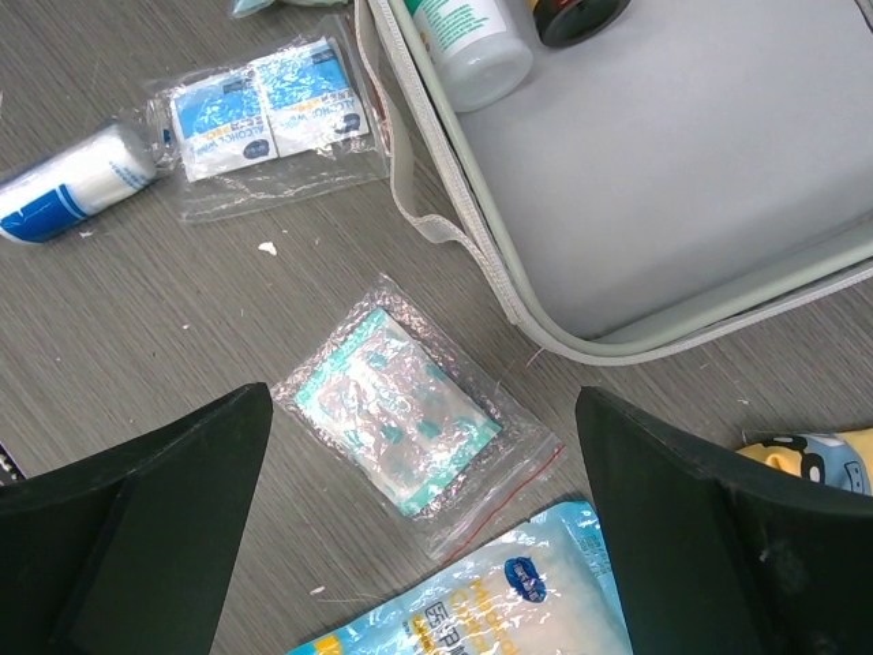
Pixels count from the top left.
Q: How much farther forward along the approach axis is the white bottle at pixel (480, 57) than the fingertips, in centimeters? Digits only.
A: 15.5
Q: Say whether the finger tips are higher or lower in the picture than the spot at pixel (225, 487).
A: higher
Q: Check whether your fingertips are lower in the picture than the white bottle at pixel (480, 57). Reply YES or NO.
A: YES
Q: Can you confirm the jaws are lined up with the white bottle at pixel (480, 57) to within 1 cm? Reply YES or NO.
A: NO
